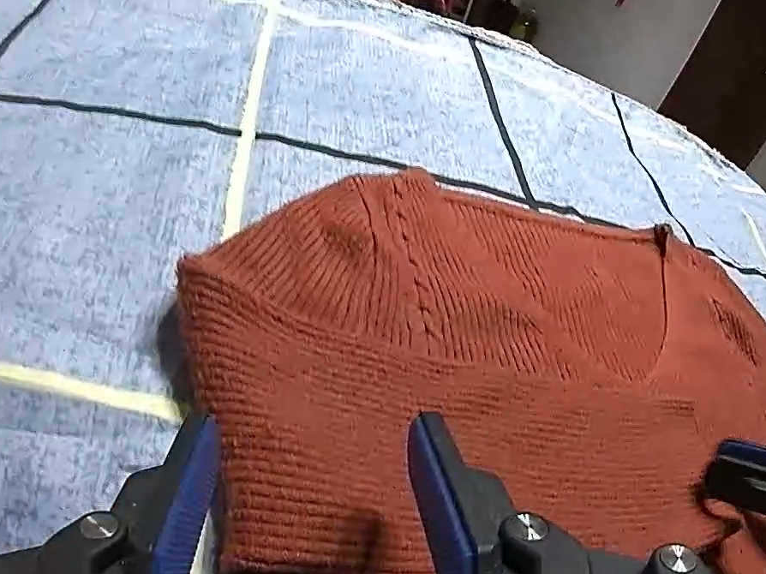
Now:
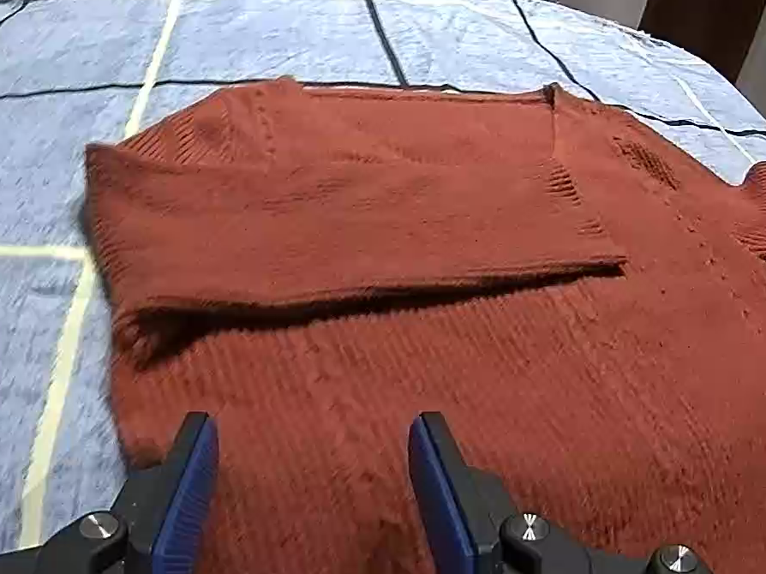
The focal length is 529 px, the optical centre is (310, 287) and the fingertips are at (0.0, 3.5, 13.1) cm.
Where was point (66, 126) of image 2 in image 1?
[144, 175]
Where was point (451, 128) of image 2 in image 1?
[581, 272]
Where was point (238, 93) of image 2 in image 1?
[372, 185]
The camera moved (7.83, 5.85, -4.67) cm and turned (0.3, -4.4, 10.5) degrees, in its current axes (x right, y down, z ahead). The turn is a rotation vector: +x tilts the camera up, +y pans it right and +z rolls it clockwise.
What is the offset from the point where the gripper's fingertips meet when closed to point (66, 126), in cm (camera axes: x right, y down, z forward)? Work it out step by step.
In image 1: (144, 175)
Lens distortion: too large to triangulate
Depth ≈ 27.5 cm
Right of the camera ≈ -14.2 cm
Down from the camera ≈ -9.4 cm
From the fingertips = (right, down, depth) − fingertips = (-14.2, -9.4, 27.5) − (0.0, 3.5, 13.1) = (-14.2, -12.9, 14.4) cm
Would the fingertips close on that exact spot? no
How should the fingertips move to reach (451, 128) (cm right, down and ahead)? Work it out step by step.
In image 1: (581, 272)
Lens distortion: too large to triangulate
Depth ≈ 28.9 cm
Right of the camera ≈ 8.2 cm
Down from the camera ≈ -9.2 cm
From the fingertips = (right, down, depth) − fingertips = (8.2, -9.2, 28.9) − (0.0, 3.5, 13.1) = (8.2, -12.7, 15.8) cm
Would the fingertips close on that exact spot? no
